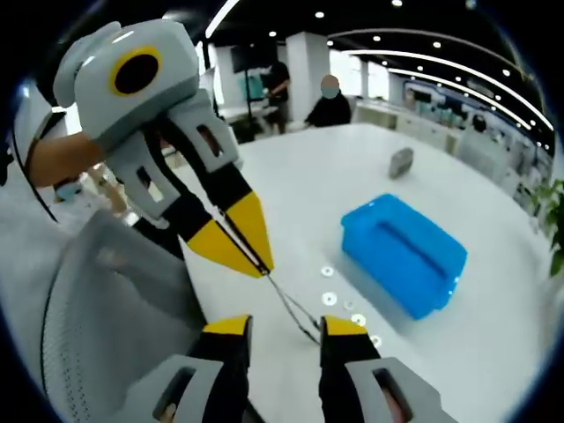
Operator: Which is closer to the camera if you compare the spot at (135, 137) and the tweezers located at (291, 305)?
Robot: the spot at (135, 137)
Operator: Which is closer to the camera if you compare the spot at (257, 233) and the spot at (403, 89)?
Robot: the spot at (257, 233)
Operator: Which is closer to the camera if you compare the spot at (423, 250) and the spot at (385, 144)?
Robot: the spot at (423, 250)
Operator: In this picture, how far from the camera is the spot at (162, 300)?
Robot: 176 millimetres
